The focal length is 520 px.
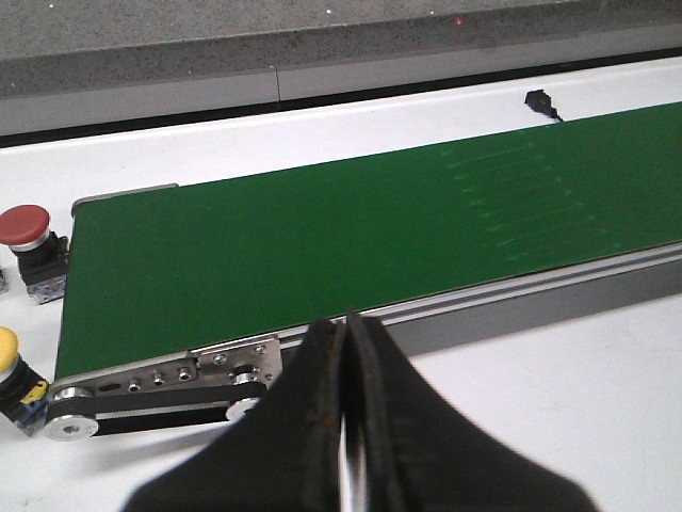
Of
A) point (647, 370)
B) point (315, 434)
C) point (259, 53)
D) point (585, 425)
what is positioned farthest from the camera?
point (259, 53)

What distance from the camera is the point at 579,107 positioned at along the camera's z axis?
600 millimetres

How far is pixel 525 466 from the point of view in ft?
0.209

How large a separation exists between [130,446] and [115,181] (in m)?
0.269

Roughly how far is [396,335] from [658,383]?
187 mm

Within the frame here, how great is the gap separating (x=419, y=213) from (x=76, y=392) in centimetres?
25.0

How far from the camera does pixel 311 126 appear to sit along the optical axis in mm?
577

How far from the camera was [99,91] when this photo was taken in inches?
21.15

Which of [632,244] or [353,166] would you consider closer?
[632,244]

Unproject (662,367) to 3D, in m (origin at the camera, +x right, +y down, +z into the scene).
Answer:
(0.230, 0.097, 0.378)

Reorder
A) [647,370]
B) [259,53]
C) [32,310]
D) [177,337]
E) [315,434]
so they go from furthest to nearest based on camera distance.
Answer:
[259,53] → [32,310] → [647,370] → [177,337] → [315,434]

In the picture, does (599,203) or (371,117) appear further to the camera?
(371,117)

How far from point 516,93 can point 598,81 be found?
107 mm

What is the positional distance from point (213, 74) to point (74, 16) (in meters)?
0.156

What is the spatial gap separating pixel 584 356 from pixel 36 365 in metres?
0.399

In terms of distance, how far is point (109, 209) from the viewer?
393 mm

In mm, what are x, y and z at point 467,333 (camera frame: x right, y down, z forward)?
(92, 74, 384)

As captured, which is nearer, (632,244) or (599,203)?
(632,244)

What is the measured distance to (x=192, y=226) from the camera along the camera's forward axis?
382 mm

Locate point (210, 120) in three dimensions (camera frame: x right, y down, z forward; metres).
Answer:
(-0.149, -0.127, 0.593)

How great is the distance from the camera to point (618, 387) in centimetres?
36.7

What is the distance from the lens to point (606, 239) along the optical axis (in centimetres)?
37.0

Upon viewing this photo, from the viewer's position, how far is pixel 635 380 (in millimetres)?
371
